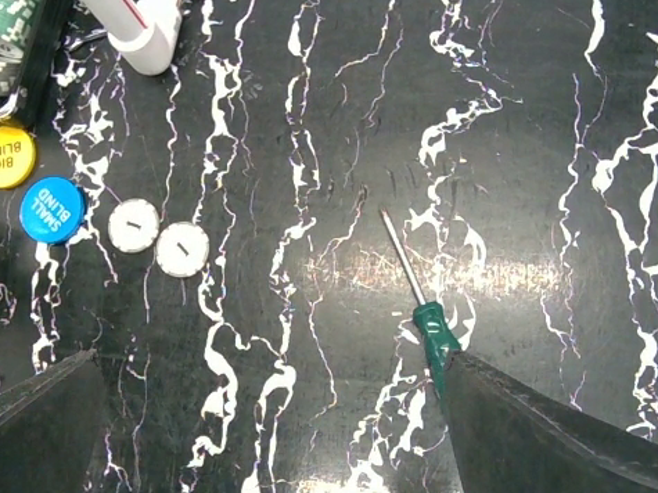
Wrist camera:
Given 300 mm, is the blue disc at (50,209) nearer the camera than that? No
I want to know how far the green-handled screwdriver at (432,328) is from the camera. 365 mm
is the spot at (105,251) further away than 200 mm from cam Yes
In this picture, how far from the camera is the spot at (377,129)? 417 mm
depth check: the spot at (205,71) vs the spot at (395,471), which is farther The spot at (205,71)
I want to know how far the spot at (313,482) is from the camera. 376 mm
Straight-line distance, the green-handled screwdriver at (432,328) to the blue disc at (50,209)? 287 mm
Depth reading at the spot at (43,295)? 428 mm
